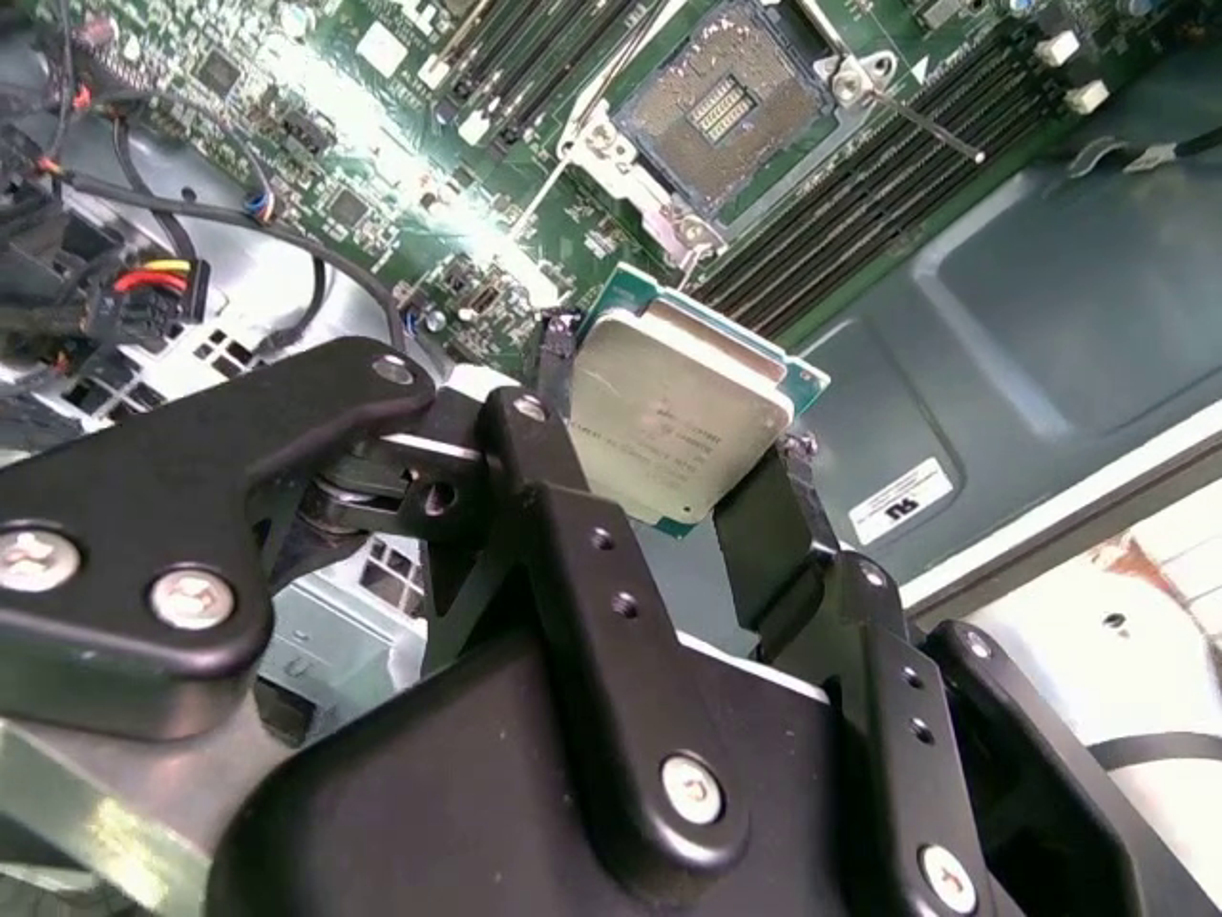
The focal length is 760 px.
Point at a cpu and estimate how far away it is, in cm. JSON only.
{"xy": [673, 436], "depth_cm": 15.0}
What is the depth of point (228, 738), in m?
0.063
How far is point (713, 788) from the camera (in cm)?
6.4
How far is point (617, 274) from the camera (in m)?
0.138
